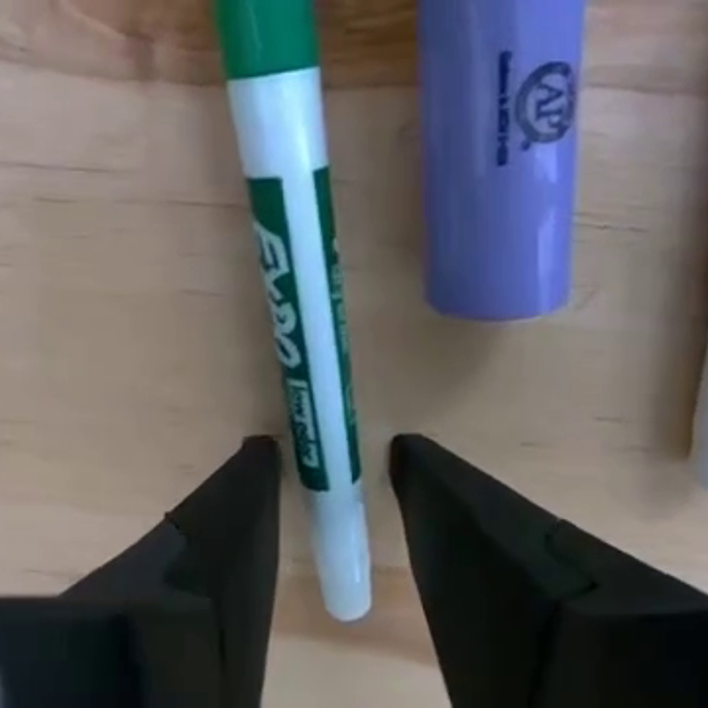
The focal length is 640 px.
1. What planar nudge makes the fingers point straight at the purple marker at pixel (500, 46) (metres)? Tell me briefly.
0.010 metres right and 0.063 metres up, then it's aligned.
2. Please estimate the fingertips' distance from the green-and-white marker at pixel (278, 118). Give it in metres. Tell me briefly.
Around 0.063 metres to the green-and-white marker at pixel (278, 118).
